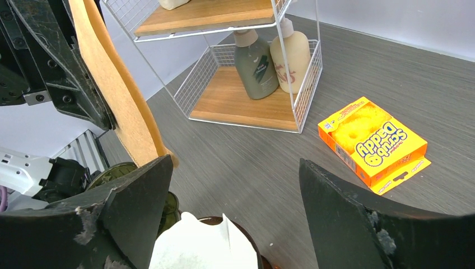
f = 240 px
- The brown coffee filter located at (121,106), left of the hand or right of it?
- From what I can see, left.
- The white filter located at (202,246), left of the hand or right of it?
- From what I can see, left.
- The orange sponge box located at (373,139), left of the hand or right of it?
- From what I can see, right.
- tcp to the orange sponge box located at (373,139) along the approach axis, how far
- 6.5 in forward.
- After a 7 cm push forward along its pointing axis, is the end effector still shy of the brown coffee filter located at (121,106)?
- No
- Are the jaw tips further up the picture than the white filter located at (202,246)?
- Yes.
